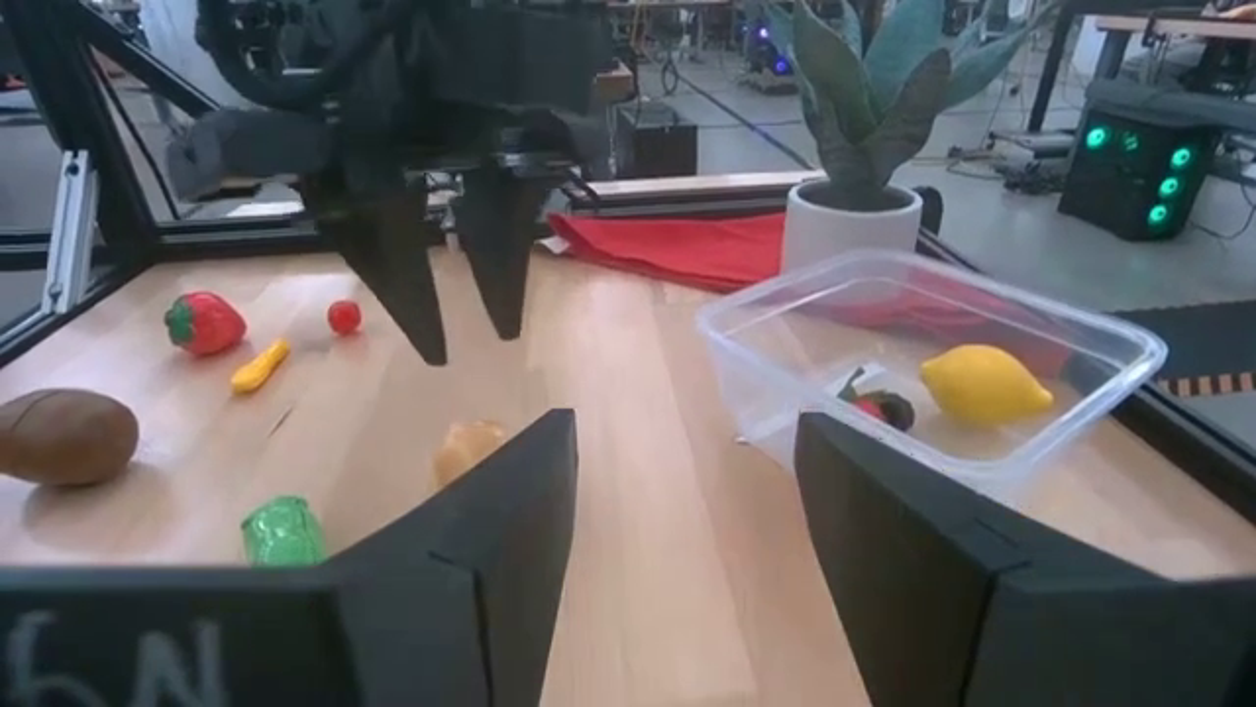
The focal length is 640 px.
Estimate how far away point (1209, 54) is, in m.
2.75
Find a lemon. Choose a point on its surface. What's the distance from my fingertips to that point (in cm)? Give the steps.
Where the fingertips would meet: pixel (687, 454), depth: about 10.9 cm
Lemon: pixel (988, 391), depth: about 33.4 cm
Forward = object depth - fingertip depth = 33.4 - 10.9 = 22.5 cm
Right of the fingertips: about 18.2 cm
Down from the fingertips: about 0.6 cm
Distance = sqrt(forward^2 + right^2 + down^2) = sqrt(22.5^2 + 18.2^2 + 0.6^2) = 28.9 cm
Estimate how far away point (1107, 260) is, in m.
2.54
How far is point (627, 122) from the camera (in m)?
2.30
